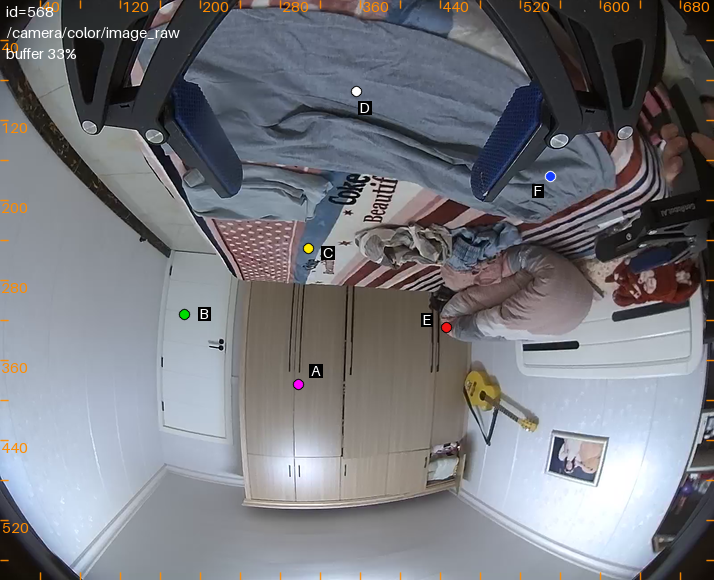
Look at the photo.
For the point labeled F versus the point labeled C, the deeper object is the point labeled C.
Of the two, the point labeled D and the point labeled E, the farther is the point labeled E.
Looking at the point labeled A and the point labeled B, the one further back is the point labeled B.
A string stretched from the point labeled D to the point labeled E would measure 115 centimetres.
